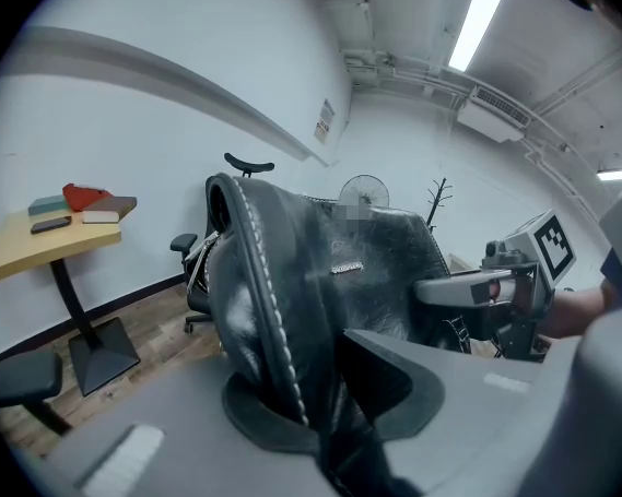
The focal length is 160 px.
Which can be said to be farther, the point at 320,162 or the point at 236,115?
the point at 320,162

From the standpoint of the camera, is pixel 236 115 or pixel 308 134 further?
pixel 308 134

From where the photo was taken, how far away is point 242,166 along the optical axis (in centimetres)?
101.0

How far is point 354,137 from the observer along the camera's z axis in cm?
234.9

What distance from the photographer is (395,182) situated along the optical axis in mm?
2168

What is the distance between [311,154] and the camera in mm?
2066

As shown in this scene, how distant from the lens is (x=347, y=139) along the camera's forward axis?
94.61 inches

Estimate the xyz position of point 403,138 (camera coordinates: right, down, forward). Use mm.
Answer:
(1390, -1729, 2042)

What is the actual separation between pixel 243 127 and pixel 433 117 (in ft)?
9.008

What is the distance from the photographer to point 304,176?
222.8 cm

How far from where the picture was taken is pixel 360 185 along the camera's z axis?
2.231 metres

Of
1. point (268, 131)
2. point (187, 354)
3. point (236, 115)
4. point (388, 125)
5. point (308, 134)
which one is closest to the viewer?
point (187, 354)

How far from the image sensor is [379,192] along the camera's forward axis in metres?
2.110

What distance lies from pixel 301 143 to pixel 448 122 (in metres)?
2.353

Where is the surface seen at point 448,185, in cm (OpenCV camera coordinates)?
(198.9, -96.0, 186.3)

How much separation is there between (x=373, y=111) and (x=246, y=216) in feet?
10.645

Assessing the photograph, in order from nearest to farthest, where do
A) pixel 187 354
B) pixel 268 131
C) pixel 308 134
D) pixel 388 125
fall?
pixel 187 354 < pixel 268 131 < pixel 308 134 < pixel 388 125

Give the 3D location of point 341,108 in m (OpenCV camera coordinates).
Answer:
(0.426, -2.177, 2.092)

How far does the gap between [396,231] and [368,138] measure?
2870mm

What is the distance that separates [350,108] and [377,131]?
2.239 ft

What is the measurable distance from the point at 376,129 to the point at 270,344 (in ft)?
10.086

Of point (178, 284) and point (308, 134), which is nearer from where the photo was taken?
point (178, 284)

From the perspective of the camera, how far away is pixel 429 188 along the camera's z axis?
6.470ft
